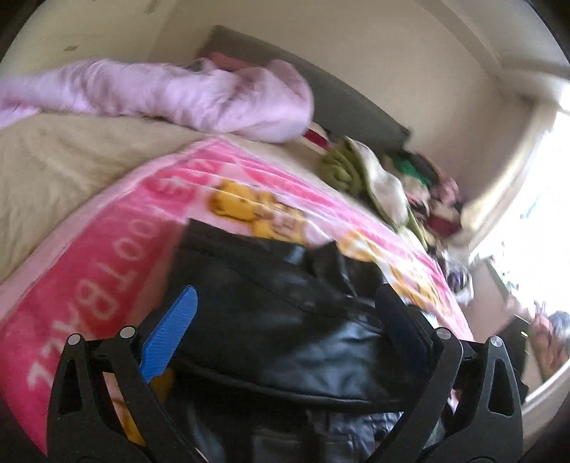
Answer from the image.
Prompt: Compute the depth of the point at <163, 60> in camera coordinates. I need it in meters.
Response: 1.62

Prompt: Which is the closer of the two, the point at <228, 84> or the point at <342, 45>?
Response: point at <228, 84>

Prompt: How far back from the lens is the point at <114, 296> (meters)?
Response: 0.16

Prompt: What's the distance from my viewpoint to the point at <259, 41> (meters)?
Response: 1.45

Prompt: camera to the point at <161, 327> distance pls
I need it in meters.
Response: 0.07

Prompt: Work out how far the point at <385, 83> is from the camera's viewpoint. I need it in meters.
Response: 1.67

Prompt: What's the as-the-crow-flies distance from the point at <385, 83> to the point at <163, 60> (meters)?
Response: 2.38

